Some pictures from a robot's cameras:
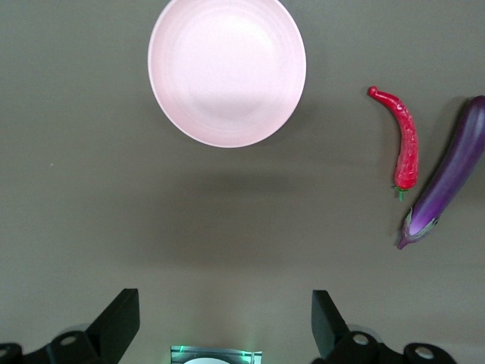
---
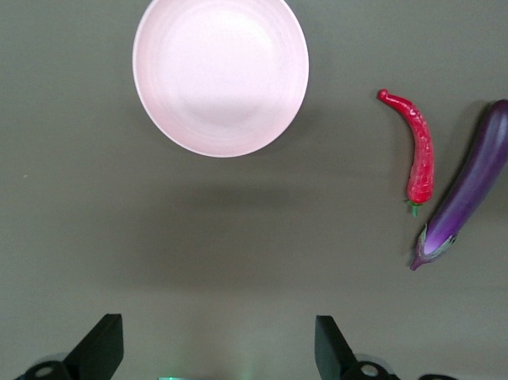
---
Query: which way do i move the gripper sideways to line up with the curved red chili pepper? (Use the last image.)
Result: right
